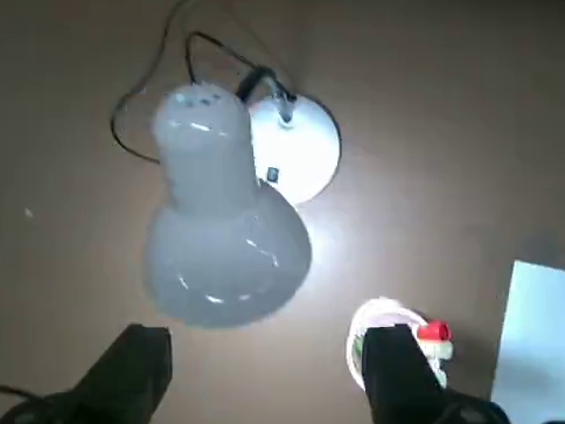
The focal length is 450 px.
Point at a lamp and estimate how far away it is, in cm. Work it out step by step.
Location: (229, 245)
Endpoints: (224, 326), (237, 98)
Size in pixels = √((237 − 224)² + (326 − 98)²) = 228 px
Actual size ≈ 12.8 cm
Depth = focal length × actual size ÷ size in pixels = 450 × 12.8 ÷ 228 = 25.3 cm
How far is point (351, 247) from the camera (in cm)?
54.7
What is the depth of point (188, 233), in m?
0.251
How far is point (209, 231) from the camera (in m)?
0.249
